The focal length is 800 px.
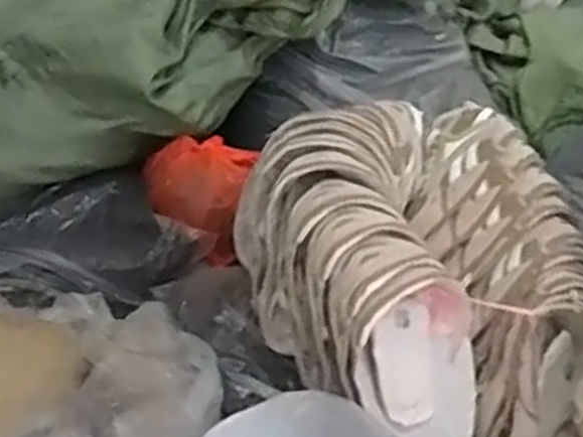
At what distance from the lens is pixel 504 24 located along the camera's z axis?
1673 mm

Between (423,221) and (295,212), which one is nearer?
(295,212)

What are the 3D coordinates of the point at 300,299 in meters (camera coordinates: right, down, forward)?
(0.008, 0.093, 0.947)

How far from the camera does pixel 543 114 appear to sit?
1492mm

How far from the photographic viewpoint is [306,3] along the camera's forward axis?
4.196 ft

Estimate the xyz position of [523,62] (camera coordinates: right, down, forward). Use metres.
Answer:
(0.427, -0.295, 1.605)

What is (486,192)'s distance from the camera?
106.3 cm

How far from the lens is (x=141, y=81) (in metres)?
1.170

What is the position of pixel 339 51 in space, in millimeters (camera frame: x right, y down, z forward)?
(80, -288, 1412)

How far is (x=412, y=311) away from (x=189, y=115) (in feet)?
1.582

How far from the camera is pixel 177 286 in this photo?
1086 mm

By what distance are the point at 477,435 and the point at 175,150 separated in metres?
0.573

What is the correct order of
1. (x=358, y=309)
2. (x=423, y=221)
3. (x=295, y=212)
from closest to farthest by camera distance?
(x=358, y=309) < (x=295, y=212) < (x=423, y=221)

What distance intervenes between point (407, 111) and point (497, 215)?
0.183m

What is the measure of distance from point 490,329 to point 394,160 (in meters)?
0.242

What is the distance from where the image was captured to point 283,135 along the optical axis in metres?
1.024

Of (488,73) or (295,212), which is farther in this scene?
(488,73)

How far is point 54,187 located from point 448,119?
579mm

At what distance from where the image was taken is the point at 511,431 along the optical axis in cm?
91.9

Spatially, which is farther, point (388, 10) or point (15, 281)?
point (388, 10)

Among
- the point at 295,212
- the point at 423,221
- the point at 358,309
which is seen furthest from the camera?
the point at 423,221

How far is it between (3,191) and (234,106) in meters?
0.393

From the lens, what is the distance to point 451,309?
0.977m
